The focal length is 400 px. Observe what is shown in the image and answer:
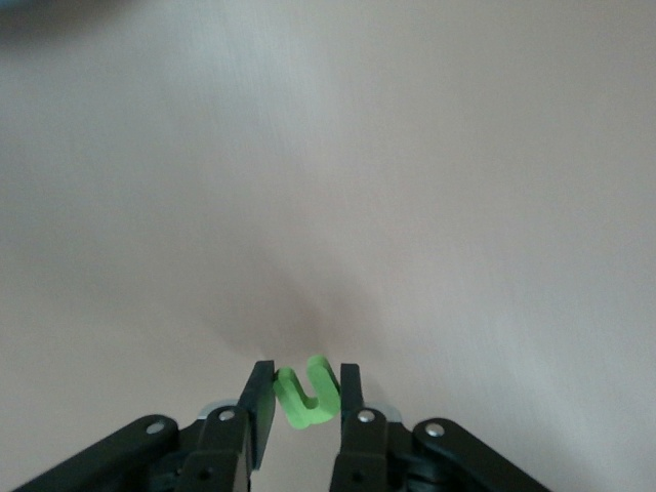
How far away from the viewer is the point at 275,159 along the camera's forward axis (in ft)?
0.604

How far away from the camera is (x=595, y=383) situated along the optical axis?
0.183m

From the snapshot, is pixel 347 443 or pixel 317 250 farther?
pixel 317 250

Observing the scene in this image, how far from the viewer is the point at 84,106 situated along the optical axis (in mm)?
186

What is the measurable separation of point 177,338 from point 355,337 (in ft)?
0.277

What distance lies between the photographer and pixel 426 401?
18.6 centimetres

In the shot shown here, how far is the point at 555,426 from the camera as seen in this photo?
18.5 cm

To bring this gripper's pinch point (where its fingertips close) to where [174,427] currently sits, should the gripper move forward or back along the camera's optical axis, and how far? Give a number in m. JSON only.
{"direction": "back", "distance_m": 0.054}

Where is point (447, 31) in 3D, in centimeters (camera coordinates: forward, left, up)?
(18.0, -5.3, 10.0)

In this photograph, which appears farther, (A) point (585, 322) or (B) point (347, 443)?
(A) point (585, 322)

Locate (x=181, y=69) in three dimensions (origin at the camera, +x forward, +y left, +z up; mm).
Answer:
(184, 70, 85)

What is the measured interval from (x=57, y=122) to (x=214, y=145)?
76mm

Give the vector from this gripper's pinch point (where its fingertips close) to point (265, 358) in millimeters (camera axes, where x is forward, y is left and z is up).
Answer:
(23, 20, 11)

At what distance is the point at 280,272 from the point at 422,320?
7.0 centimetres

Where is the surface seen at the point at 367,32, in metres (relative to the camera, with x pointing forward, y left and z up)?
(0.181, -0.017, 0.100)

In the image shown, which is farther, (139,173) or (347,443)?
(139,173)

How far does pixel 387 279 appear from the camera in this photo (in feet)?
0.606

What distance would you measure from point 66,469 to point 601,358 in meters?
0.208

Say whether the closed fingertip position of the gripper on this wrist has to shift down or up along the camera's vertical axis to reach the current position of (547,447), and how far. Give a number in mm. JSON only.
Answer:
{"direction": "down", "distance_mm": 30}

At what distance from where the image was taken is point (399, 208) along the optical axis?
0.183m

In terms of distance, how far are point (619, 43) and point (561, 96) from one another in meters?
0.034

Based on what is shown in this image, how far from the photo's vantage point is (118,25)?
18.4cm

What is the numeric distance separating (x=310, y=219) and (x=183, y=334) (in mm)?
81

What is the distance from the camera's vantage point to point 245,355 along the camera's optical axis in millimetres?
188

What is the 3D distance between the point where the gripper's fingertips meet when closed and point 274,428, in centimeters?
3.8
